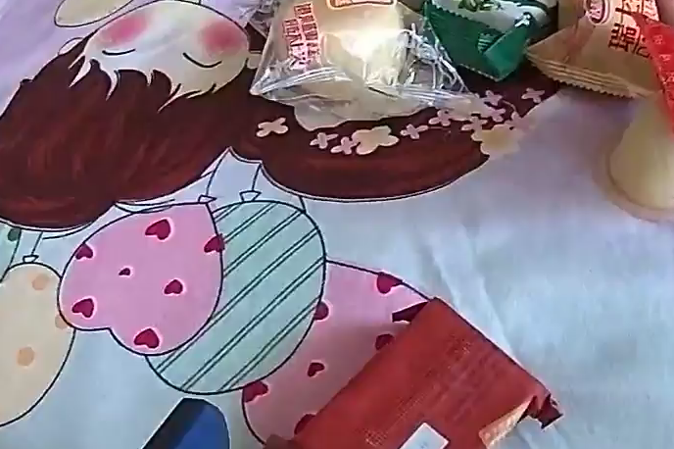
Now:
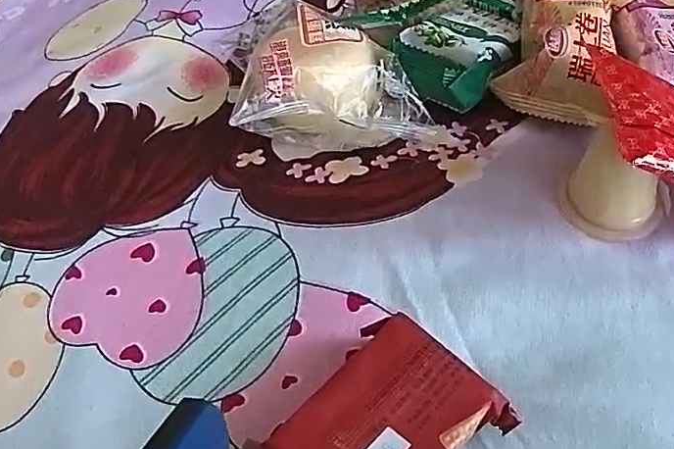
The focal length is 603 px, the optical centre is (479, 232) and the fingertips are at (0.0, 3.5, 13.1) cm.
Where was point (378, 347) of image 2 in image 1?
[413, 335]
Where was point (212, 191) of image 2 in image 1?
[231, 163]
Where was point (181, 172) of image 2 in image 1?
[199, 142]
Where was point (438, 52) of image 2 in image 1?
[472, 16]
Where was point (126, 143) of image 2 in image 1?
[140, 113]
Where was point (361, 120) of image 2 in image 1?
[392, 87]
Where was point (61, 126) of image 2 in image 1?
[71, 96]
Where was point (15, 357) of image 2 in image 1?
[23, 343]
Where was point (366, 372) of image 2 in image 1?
[401, 363]
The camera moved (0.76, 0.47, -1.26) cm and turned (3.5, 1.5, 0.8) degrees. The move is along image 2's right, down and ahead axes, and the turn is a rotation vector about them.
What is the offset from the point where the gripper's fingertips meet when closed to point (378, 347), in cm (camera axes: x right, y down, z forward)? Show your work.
In image 1: (413, 335)
Lens distortion: small
With the camera's turn undone = (413, 335) rotated by (-3.5, -1.5, -0.8) degrees = (398, 375)
Parallax in y = 375 − 347 = 28 px
Pixels from centre = 375 − 232 = 143 px
Depth = (focal length × move down − pixels from centre × move ahead) ÷ parallax = (603 × 0.47 − 143 × (-1.26)) ÷ 28 = (283.41 − (-180.18)) ÷ 28 = 463.59 ÷ 28 = 16.6 cm
Right of the camera = (x − centre x) × depth ÷ focal length = (378 − 479) × 16.6 ÷ 603 = -2.8 cm
Down from the camera = (y − centre y) × depth ÷ focal length = (347 − 232) × 16.6 ÷ 603 = 3.2 cm
From the fingertips = (right, down, depth) − fingertips = (-2.8, 3.2, 16.6) − (0.0, 3.5, 13.1) = (-2.8, -0.3, 3.5) cm
Is that point where the fingertips would close? no
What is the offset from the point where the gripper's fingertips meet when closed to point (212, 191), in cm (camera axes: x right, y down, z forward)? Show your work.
In image 1: (231, 163)
Lens distortion: too large to triangulate
Depth by eye ≈ 23.3 cm
Right of the camera ≈ -11.1 cm
Down from the camera ≈ -1.7 cm
From the fingertips = (right, down, depth) − fingertips = (-11.1, -1.7, 23.3) − (0.0, 3.5, 13.1) = (-11.1, -5.2, 10.2) cm
Is that point where the fingertips would close? no
